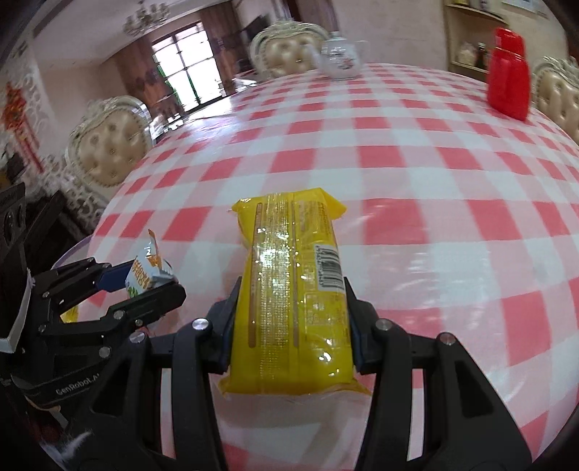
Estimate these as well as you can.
extra depth of the spot at pixel (313, 39) over the spot at pixel (317, 234): 35.3 inches
the spot at pixel (236, 106) or the spot at pixel (218, 296) in front: the spot at pixel (218, 296)
farther item, the spot at pixel (300, 354) vs the spot at pixel (212, 82): the spot at pixel (212, 82)
depth reading for the spot at pixel (123, 110): 31.6 inches
